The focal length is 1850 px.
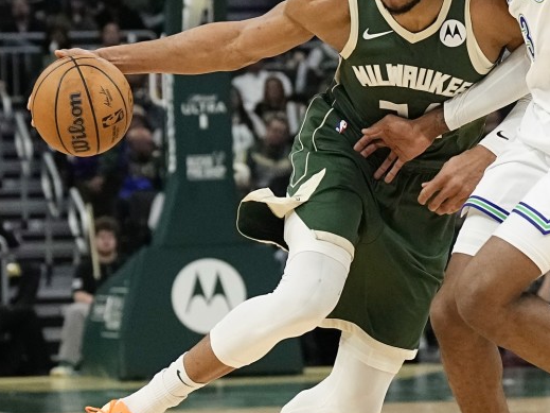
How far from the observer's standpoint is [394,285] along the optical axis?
17.2 ft

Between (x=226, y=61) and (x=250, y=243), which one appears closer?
(x=226, y=61)

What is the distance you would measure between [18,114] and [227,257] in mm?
4952

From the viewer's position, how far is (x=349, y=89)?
5392mm

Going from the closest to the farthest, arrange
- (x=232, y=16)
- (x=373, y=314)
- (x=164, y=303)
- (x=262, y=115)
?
(x=373, y=314)
(x=164, y=303)
(x=262, y=115)
(x=232, y=16)

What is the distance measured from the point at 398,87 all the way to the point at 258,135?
10.2 metres

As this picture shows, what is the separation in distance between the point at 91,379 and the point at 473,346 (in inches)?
336

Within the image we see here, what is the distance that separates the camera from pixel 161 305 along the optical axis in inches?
488

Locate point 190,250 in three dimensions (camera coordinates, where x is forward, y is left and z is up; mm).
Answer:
(12522, 570, -292)

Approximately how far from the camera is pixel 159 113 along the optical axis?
636 inches

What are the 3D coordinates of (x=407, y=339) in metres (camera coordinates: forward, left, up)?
(5.22, -0.37, -0.37)

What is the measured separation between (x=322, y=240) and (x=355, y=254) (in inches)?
7.2

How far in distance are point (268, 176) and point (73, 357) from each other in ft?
6.94

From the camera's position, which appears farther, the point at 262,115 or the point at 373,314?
the point at 262,115

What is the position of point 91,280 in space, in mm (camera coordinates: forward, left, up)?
(13972, 1373, -555)

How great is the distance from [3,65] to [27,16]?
0.53 meters

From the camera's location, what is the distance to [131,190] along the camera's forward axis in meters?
14.8

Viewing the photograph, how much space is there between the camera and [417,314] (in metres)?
5.25

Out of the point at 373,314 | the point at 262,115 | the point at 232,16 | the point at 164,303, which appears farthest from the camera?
the point at 232,16

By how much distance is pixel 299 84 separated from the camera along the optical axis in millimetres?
16718

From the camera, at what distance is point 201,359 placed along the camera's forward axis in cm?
506

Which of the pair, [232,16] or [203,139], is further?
[232,16]

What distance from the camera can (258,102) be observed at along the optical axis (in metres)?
16.2
